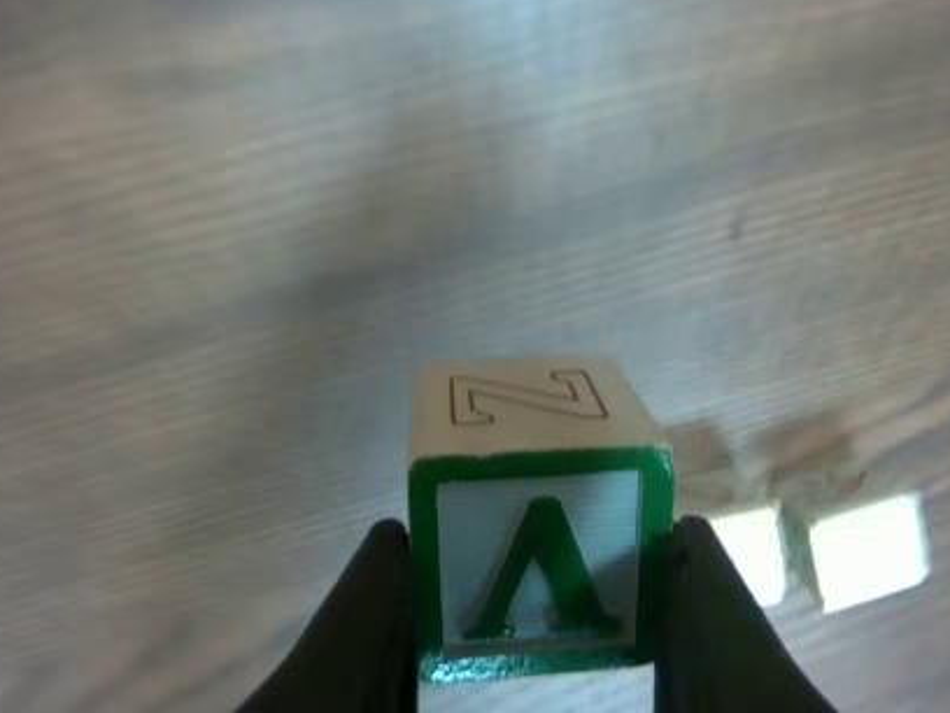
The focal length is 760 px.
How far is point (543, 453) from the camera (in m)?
0.082
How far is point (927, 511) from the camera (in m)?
0.250
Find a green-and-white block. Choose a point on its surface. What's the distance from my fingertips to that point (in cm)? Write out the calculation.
Where the fingertips would meet: pixel (519, 563), depth ≈ 9.5 cm
Green-and-white block: pixel (541, 464), depth ≈ 8.2 cm
Ahead = object depth − fingertip depth = 8.2 − 9.5 = -1.3 cm
Right of the fingertips ≈ 0.3 cm
Down from the fingertips ≈ -1.5 cm
Straight-line distance = √(ahead² + right² + down²) = √((-1.3)² + 0.3² + (-1.5)²) = 2.0 cm
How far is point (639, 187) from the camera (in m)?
0.216
